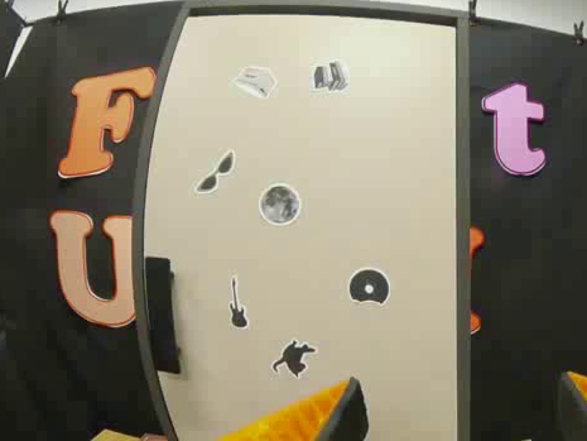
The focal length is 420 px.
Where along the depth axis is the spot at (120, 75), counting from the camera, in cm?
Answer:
96.8 cm.
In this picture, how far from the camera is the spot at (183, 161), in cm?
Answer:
47.6 cm.
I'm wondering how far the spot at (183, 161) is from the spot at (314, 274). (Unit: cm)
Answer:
21.6 cm.
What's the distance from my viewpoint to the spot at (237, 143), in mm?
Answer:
469 mm.
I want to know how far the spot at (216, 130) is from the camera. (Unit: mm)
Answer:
474 mm.
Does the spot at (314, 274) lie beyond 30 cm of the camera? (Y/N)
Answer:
Y.
